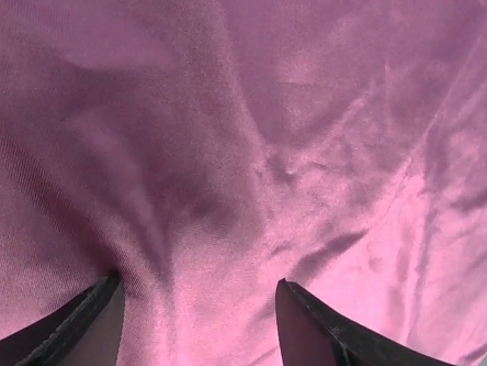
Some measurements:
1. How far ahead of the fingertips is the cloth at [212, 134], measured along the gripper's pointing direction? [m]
About 0.034 metres
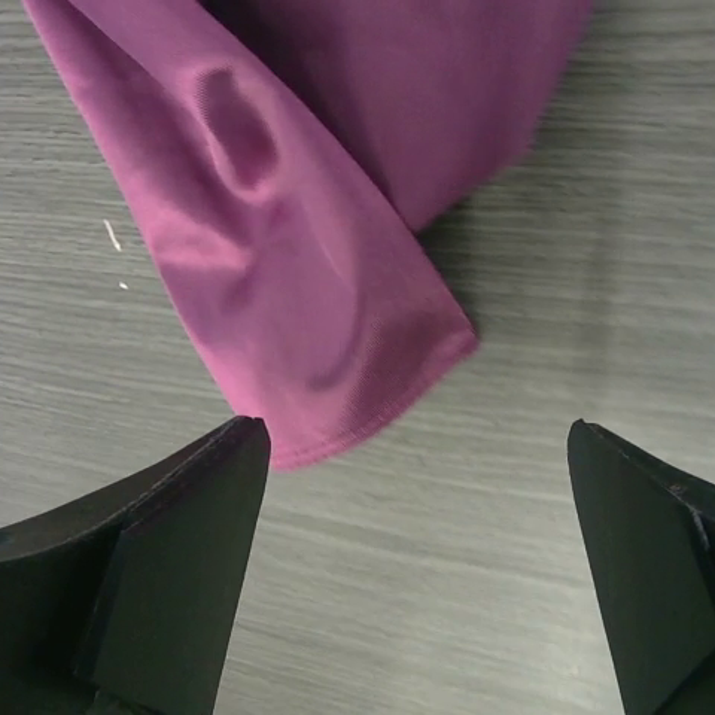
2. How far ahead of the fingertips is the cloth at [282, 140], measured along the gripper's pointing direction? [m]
About 0.045 metres
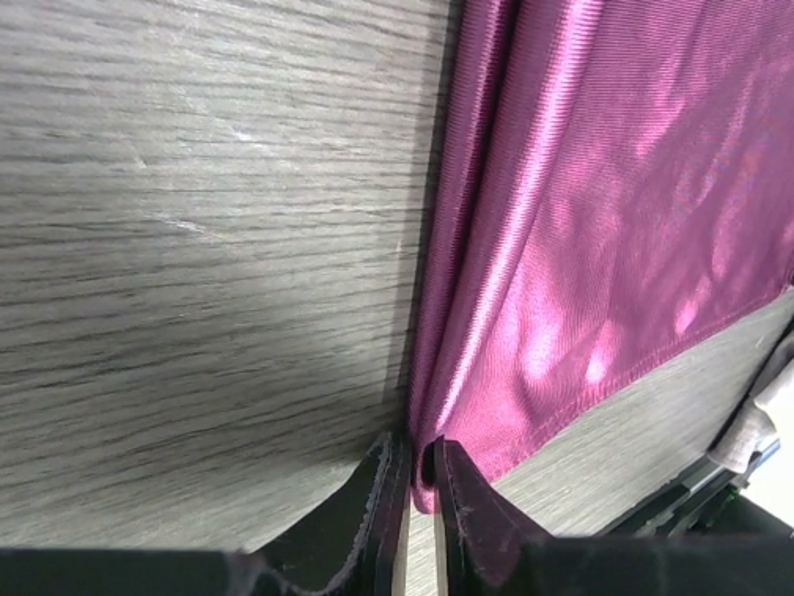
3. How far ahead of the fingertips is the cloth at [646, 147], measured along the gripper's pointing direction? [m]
About 0.069 metres
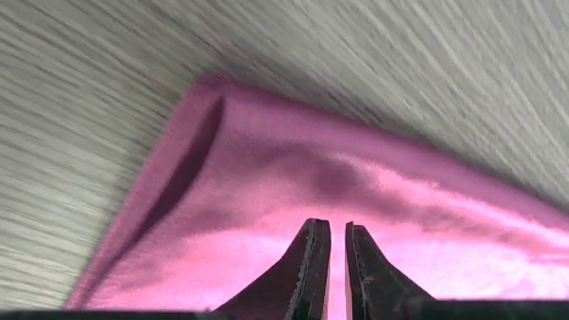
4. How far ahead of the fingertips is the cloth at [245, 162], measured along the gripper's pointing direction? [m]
About 0.015 metres
